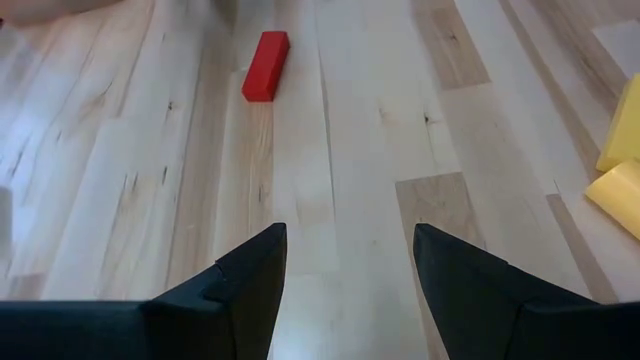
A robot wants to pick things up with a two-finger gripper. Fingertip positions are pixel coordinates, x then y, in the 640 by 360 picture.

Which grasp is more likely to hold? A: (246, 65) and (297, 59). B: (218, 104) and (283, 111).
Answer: A

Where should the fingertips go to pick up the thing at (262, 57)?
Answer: [[246, 69], [292, 69]]

